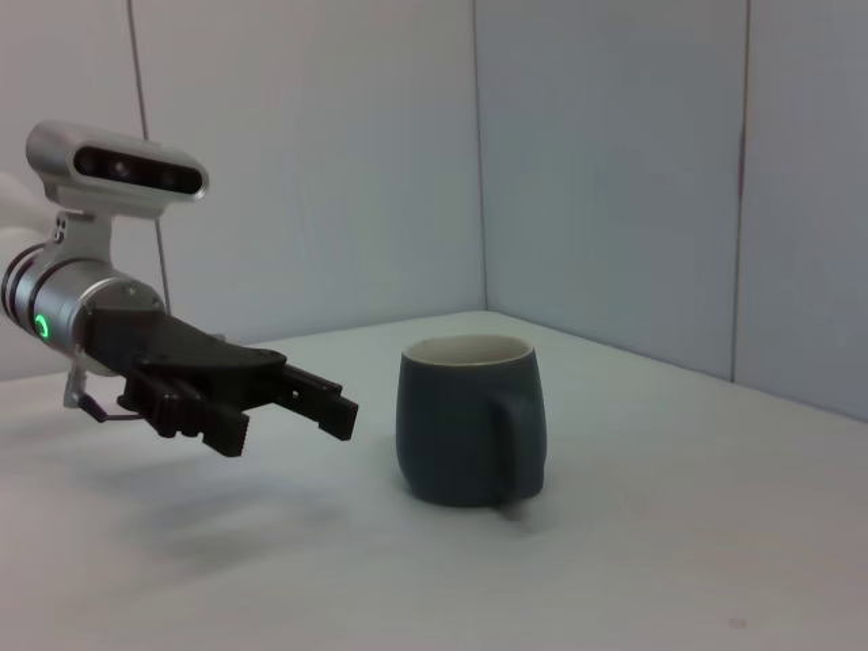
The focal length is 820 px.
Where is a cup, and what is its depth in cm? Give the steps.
Location: (469, 421)
Opposite edges: (396, 421), (545, 421)
Apparent size = 545 - 396 = 149 px
Real size ≈ 8.9 cm
Distance from the camera = focal length · real size / apparent size = 820 · 8.9 / 149 = 49.0 cm
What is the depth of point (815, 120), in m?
0.58
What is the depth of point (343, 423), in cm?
44.8
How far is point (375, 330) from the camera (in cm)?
92.3
